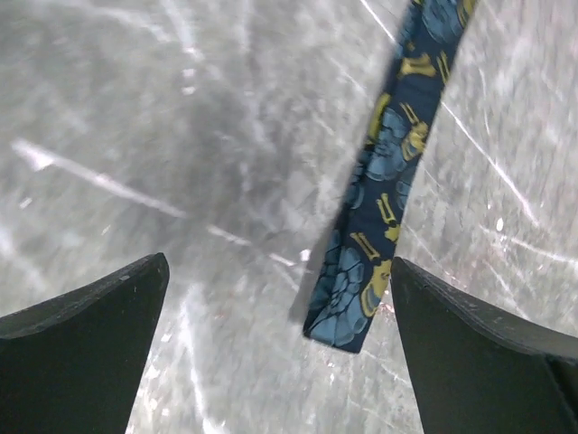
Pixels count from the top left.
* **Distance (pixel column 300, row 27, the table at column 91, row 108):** 135 mm
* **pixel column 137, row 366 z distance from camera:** 122 mm
